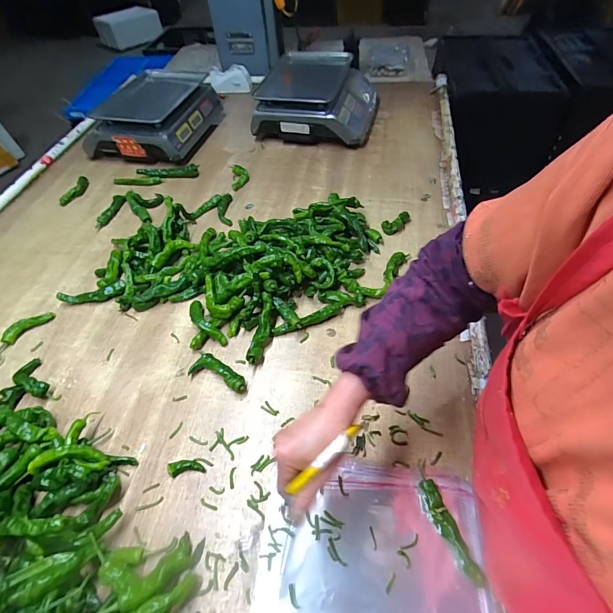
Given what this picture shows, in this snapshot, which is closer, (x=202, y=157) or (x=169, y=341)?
(x=169, y=341)

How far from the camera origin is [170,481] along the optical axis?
51.6cm

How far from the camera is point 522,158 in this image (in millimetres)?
1522

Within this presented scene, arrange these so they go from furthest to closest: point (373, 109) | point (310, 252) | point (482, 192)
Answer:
1. point (482, 192)
2. point (373, 109)
3. point (310, 252)

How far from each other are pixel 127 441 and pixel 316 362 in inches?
12.94

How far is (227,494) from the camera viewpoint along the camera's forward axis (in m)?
0.504

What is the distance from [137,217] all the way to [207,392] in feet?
1.866

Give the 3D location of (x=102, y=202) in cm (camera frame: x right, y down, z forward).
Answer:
(-56.3, -28.6, 98.3)

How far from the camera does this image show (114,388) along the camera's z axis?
24.80 inches

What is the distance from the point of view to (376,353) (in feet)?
1.212

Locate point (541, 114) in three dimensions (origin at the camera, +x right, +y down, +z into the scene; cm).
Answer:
(90.9, -74.3, 137.3)

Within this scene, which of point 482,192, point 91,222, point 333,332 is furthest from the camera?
point 482,192

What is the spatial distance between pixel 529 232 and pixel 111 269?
77.0 cm

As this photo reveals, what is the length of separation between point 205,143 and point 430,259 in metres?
0.998

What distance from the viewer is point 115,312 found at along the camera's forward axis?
73.0cm

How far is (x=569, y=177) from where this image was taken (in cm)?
24.5

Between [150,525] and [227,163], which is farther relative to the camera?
[227,163]

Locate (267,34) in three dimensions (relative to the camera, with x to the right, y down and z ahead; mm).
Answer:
(-160, -1110, 1454)

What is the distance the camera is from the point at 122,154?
1087 mm

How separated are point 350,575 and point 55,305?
29.61 inches

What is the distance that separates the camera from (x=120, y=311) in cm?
72.8

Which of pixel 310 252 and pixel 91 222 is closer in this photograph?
pixel 310 252

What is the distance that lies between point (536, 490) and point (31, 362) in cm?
78.8
